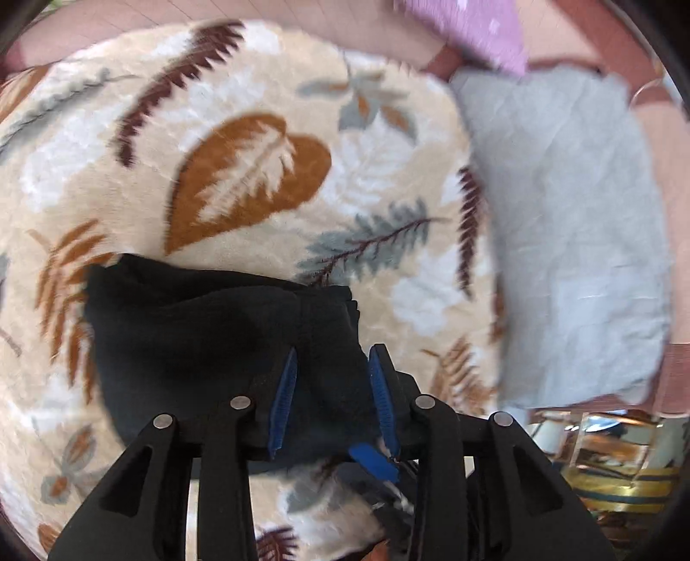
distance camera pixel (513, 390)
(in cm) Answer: ~31.2cm
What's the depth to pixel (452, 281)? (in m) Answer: ~0.291m
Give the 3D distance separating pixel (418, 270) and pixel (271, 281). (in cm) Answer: ~15.2cm
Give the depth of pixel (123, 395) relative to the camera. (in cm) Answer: ~12.8cm
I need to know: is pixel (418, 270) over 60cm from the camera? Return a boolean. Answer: False
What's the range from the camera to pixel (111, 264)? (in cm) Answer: ~14.1cm
